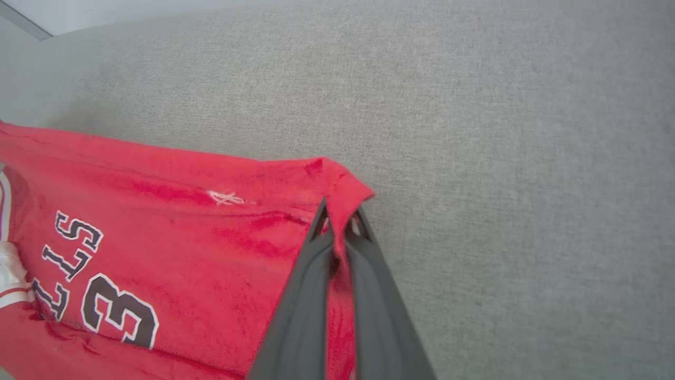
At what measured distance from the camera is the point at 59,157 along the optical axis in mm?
240

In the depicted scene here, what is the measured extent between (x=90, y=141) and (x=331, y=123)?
0.221 metres

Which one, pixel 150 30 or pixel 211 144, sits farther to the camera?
pixel 150 30

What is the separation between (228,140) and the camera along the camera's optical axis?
0.730ft

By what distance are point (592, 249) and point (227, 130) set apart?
0.898ft

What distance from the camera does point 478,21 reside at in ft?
0.724

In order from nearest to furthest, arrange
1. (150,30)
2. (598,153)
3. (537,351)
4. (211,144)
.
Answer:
(537,351)
(598,153)
(211,144)
(150,30)

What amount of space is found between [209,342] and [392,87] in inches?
9.05

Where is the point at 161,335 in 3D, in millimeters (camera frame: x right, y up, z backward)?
(-125, -107, -179)

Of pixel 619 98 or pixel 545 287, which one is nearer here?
pixel 545 287

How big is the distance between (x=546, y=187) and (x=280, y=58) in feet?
0.796

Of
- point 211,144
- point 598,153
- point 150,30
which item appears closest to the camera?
point 598,153

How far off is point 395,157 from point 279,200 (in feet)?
0.290

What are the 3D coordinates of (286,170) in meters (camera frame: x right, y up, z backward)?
(-0.035, 0.011, -0.183)

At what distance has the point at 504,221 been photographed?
156 millimetres

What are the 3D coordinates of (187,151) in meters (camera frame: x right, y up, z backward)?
(-0.122, 0.029, -0.210)

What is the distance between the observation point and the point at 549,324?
0.136m

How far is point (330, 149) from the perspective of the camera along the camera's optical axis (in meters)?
0.197

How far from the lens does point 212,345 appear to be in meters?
0.168

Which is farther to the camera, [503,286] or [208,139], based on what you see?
[208,139]

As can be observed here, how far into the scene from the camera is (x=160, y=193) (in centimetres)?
21.1

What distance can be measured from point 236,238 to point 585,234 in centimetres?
22.4

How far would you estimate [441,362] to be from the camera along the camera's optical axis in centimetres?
14.1
